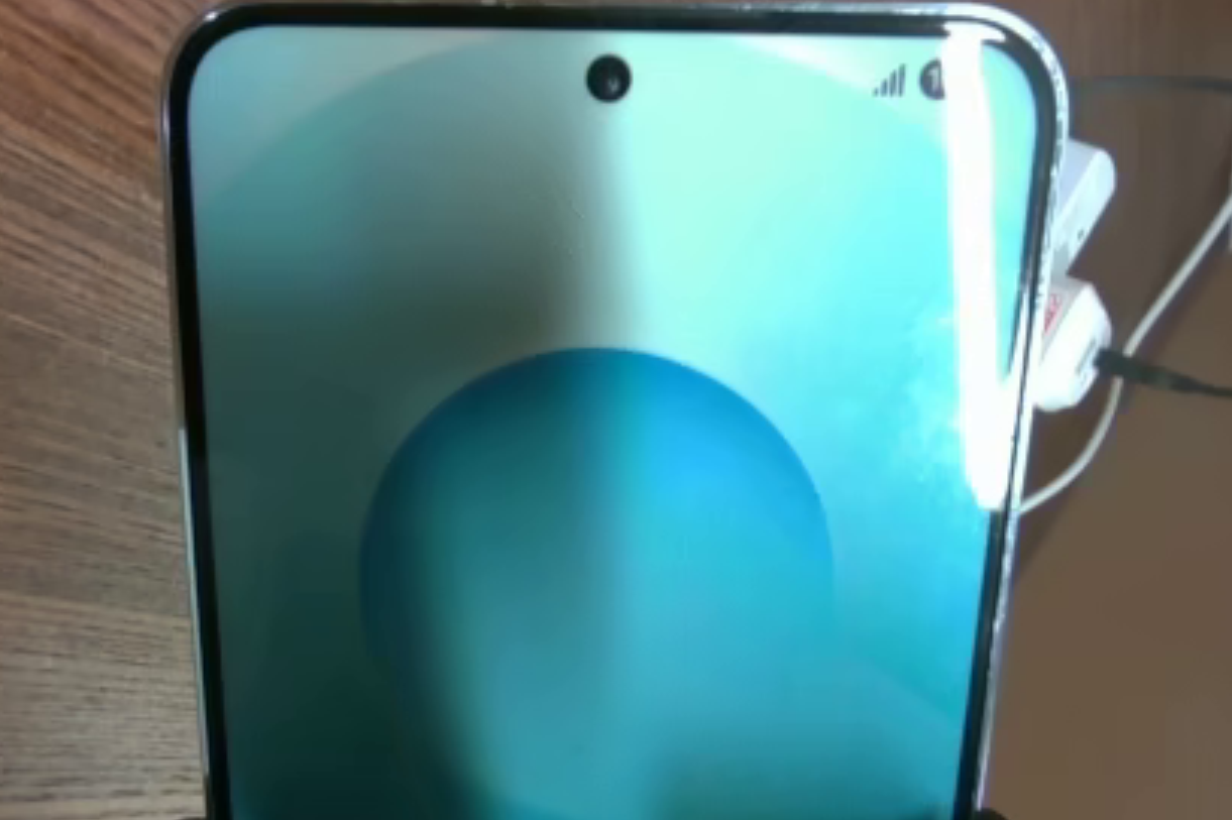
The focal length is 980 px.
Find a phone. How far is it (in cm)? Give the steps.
Position in the image: (606, 252)
Edges: (189, 535), (1009, 535)
Span in the image = 1009 - 189 = 820 px
Actual span: about 6.4 cm
Depth = focal length * actual span / span in the image = 980 * 6.4 / 820 = 7.6 cm
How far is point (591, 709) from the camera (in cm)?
7.9
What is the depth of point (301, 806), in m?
0.080
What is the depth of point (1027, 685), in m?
0.758
